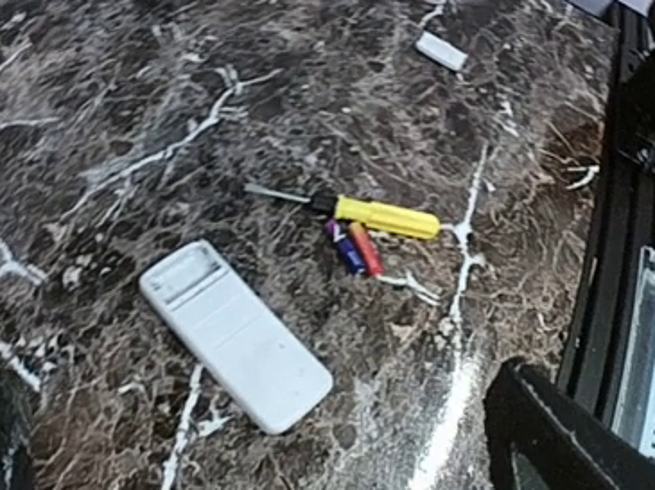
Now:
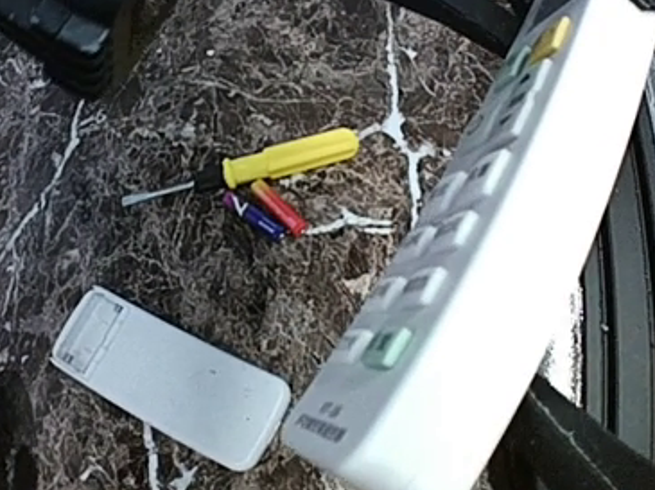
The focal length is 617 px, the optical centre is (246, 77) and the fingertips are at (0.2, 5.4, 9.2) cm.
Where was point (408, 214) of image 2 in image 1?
[451, 298]
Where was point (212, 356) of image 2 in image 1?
[284, 334]
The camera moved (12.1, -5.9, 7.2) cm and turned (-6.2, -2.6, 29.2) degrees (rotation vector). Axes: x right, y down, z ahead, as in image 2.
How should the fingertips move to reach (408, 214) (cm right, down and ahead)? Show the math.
Match in image 1: (451, 298)
Lens distortion: too large to triangulate
Depth ≈ 33.8 cm
Right of the camera ≈ 9.2 cm
Down from the camera ≈ 7.8 cm
From the fingertips = (right, down, depth) − fingertips = (9.2, 7.8, 33.8) − (0.2, 5.4, 9.2) = (9.0, 2.4, 24.6) cm
Would closing now pinch that exact spot? no
